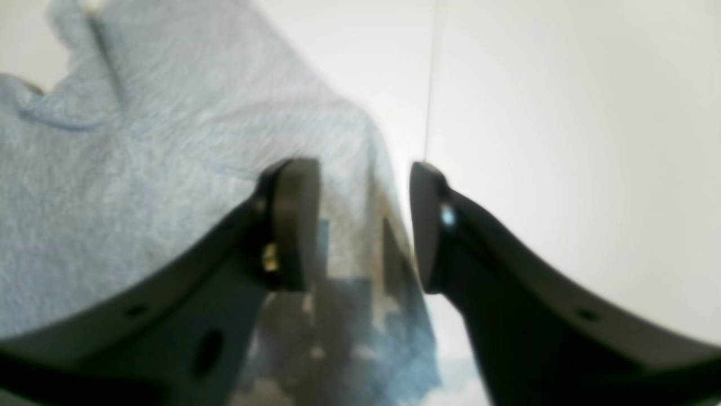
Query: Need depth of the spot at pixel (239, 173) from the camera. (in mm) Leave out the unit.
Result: 216
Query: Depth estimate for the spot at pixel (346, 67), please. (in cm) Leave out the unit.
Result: 22.7
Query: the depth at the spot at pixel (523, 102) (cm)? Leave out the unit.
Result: 22.8
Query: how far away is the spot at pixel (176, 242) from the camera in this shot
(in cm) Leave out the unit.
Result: 21.0
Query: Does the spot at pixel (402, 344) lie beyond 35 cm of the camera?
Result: no
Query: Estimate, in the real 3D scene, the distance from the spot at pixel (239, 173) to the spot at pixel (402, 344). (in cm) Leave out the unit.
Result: 16.2
